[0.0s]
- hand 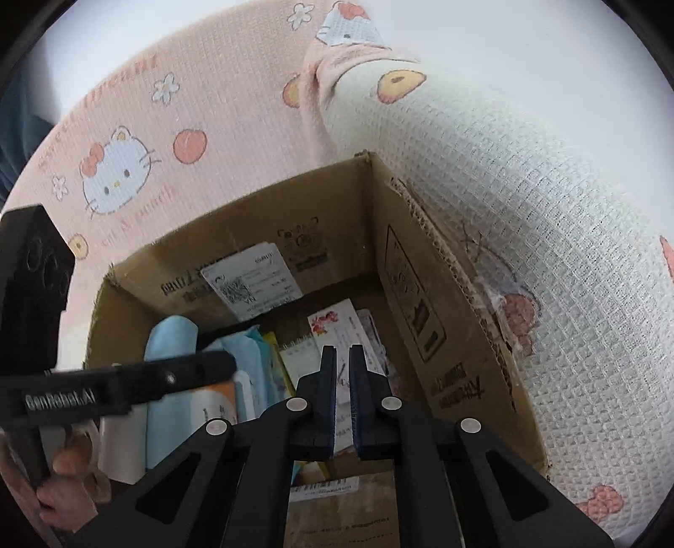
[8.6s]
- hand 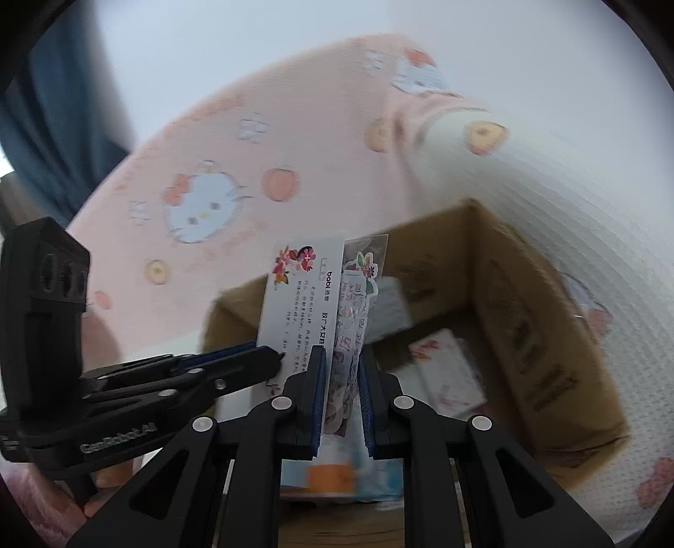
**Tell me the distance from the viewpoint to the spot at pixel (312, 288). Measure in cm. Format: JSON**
{"answer_cm": 16.2}

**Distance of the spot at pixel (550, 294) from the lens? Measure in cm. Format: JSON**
{"answer_cm": 13.5}

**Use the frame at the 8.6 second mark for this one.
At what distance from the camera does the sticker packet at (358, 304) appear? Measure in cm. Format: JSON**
{"answer_cm": 14.5}

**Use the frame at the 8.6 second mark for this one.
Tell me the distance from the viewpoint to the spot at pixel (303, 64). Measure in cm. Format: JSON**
{"answer_cm": 35.2}

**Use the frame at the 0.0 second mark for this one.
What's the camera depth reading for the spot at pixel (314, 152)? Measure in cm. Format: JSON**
{"answer_cm": 39.6}

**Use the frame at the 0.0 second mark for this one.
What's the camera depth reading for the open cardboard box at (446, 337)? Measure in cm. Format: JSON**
{"answer_cm": 14.8}

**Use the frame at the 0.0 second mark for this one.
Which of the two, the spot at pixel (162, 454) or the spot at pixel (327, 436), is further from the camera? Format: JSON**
{"answer": "spot at pixel (162, 454)"}

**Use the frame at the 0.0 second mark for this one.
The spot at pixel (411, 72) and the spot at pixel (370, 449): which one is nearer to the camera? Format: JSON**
{"answer": "spot at pixel (370, 449)"}

